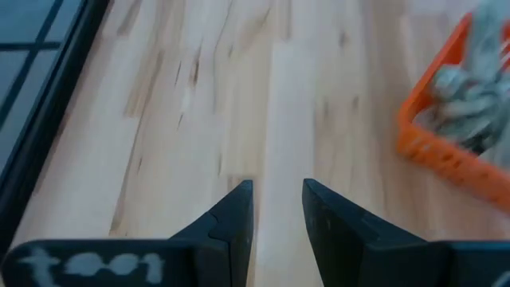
| the orange bin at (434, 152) axial distance ahead of gripper | 61mm. |
| the orange bin horizontal side vs hand | Right. |
